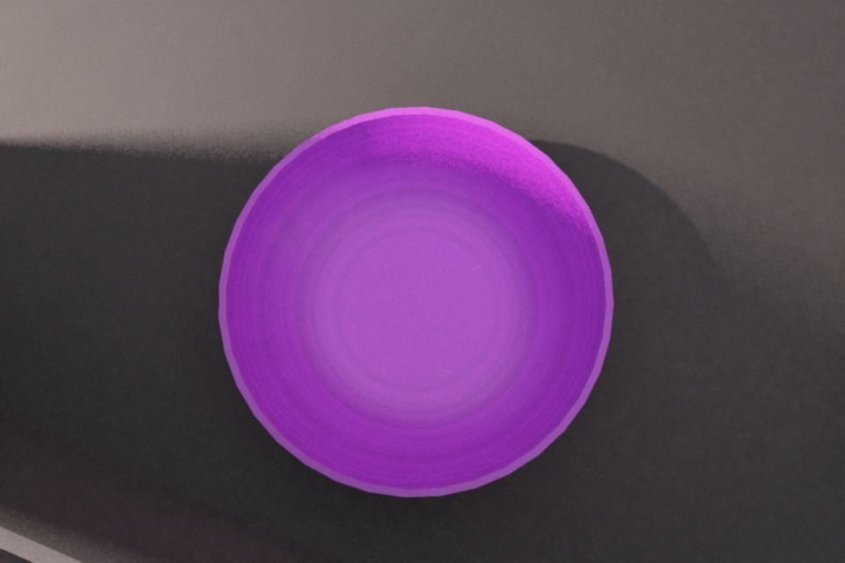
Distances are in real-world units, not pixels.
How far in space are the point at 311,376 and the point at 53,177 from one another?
15.7 centimetres

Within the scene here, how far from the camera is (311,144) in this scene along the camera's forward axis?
38.5 cm

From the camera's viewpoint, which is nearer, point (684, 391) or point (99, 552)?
point (99, 552)

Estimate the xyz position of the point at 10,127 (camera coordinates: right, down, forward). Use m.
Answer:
(-0.195, -0.073, 0.431)

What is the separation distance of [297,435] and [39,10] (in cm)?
24.7

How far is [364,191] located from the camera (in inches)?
16.14

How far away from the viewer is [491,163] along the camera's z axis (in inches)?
15.71

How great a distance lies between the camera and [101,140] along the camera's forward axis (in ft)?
1.41

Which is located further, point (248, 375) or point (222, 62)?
point (222, 62)

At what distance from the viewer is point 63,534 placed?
0.25m

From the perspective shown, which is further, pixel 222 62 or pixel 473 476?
pixel 222 62

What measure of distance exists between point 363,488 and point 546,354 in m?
0.10

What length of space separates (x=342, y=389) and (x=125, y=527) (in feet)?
0.42

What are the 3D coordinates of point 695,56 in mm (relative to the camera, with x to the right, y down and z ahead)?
(130, -107, 434)

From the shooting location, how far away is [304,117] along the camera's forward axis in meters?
0.43

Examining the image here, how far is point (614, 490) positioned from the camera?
0.40 m

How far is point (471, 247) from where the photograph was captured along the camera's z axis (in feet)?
1.36
